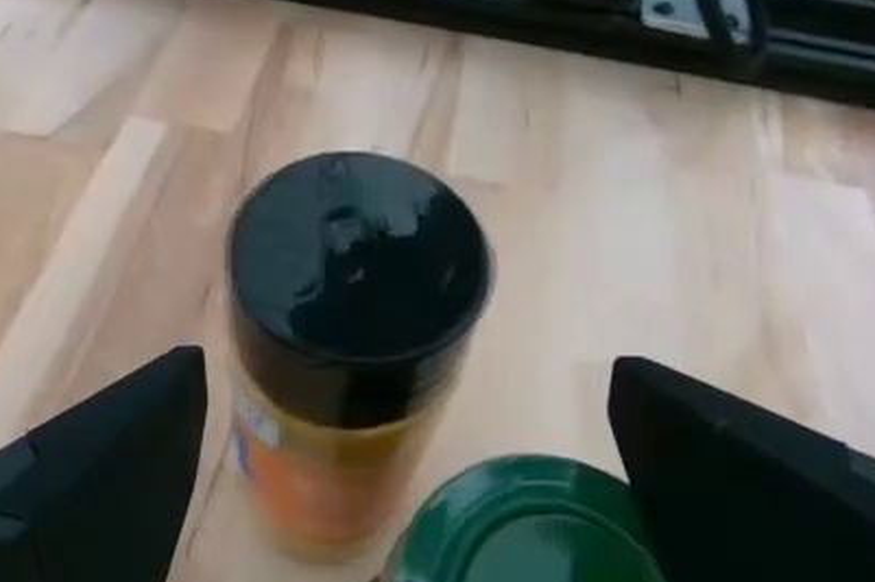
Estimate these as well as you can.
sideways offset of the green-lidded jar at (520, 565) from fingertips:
Right by 1.1 cm
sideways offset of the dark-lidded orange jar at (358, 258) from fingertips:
Left by 0.9 cm
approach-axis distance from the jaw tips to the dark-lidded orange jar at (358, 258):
1.2 cm
